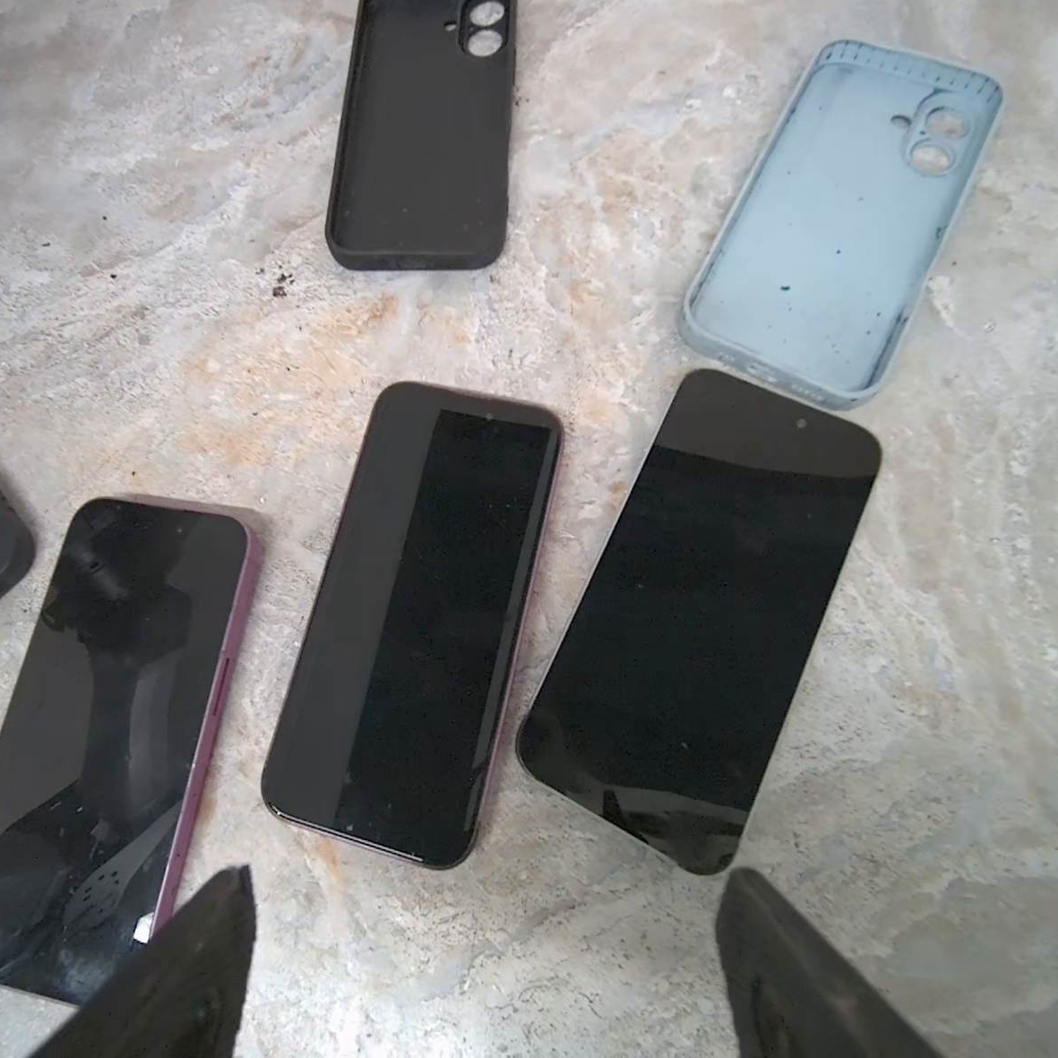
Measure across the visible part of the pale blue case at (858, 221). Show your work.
Actual size ≈ 7.5 cm
Edge pixels: (751, 173), (936, 256)
Size in the image = sqrt((936 - 751)^2 + (256 - 173)^2) = 203 px
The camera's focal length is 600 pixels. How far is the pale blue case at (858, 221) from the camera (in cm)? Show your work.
Distance = focal length * actual size / size in the image = 600 * 7.5 / 203 = 22.2 cm
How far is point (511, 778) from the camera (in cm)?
19.2
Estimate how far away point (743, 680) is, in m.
0.185
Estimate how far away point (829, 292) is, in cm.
22.7
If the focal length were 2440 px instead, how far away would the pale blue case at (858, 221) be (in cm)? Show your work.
Distance = focal length * actual size / size in the image = 2440 * 7.5 / 203 = 90.1 cm
